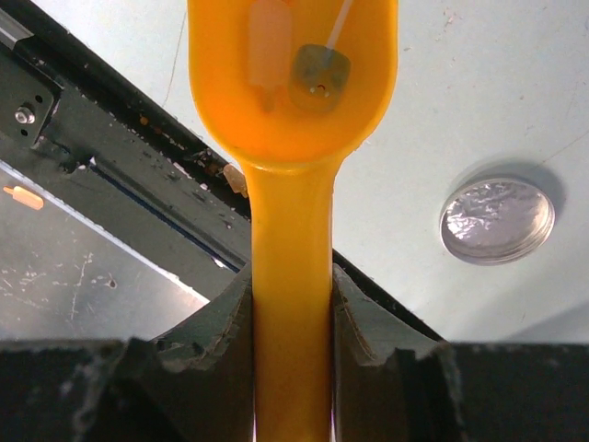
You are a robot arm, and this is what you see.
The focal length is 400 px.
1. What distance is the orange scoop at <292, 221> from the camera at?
around 108mm
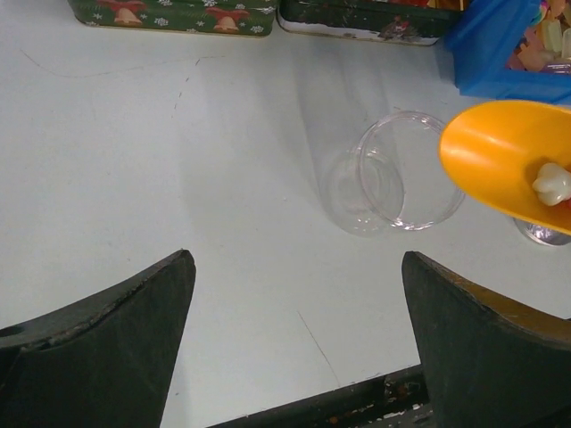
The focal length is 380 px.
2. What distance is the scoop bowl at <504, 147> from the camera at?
around 207mm
